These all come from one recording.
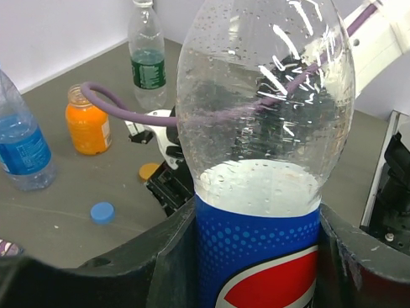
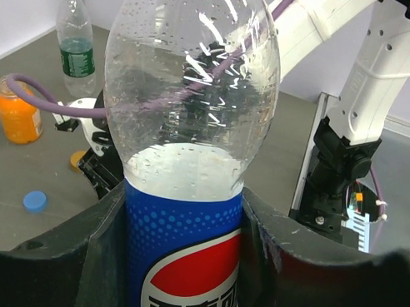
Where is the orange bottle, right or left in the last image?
left
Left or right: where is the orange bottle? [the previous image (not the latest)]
left
